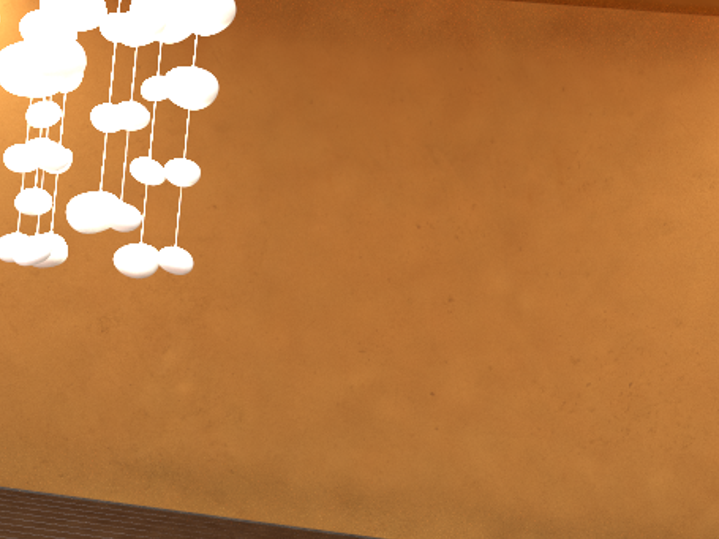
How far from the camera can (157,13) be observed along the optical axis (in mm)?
2903

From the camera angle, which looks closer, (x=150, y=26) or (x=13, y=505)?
(x=150, y=26)

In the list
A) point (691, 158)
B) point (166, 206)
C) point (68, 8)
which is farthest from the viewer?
point (166, 206)

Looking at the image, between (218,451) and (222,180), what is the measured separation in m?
1.52

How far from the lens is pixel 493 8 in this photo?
7.62 meters

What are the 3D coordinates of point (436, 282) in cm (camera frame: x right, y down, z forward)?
(43, 7, 768)

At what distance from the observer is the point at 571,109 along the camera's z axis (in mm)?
7549

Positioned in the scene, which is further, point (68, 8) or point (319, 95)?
point (319, 95)

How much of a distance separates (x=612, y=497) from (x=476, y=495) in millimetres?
733

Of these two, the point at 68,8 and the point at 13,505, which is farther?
the point at 13,505

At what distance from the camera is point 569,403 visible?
755cm

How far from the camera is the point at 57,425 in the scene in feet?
26.5

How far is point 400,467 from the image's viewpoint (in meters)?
7.72

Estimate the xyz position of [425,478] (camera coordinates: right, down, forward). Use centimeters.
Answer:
(37, 115, 769)

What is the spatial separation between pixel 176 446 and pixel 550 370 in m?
2.15

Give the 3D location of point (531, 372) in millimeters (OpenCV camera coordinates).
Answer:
(935, 557, 7586)

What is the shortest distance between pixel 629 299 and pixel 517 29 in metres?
1.59

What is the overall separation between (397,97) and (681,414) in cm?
231

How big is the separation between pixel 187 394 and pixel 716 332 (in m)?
2.94

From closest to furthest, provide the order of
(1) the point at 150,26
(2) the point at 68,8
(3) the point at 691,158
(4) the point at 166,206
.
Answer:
(1) the point at 150,26 → (2) the point at 68,8 → (3) the point at 691,158 → (4) the point at 166,206

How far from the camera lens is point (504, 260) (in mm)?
7611

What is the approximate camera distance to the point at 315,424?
7.80 m

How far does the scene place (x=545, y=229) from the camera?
757 cm
